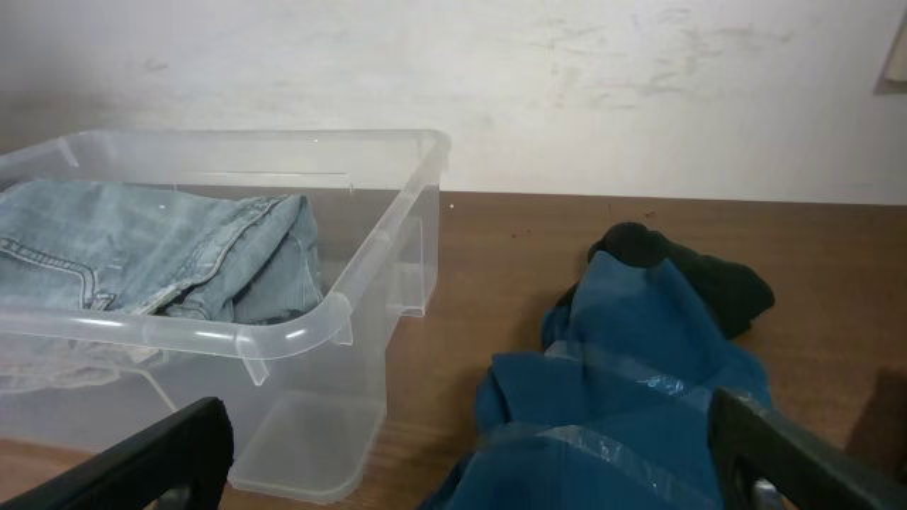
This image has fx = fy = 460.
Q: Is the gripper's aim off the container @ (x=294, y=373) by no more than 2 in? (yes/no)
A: no
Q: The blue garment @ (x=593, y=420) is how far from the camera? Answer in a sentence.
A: Along the camera's viewing axis, the blue garment @ (x=593, y=420) is 8.5 in out.
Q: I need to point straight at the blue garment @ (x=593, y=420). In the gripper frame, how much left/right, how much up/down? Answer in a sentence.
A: The alignment correction needed for the blue garment @ (x=593, y=420) in gripper coordinates is 2.6 in right and 3.5 in down.
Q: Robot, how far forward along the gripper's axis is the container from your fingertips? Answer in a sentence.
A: In the gripper's forward direction, the gap from the tips to the container measures 3.5 in.
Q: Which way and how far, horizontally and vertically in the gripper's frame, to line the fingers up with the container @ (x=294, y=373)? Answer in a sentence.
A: Aligning the claw with the container @ (x=294, y=373) in gripper coordinates takes 2.7 in left and 2.4 in down.
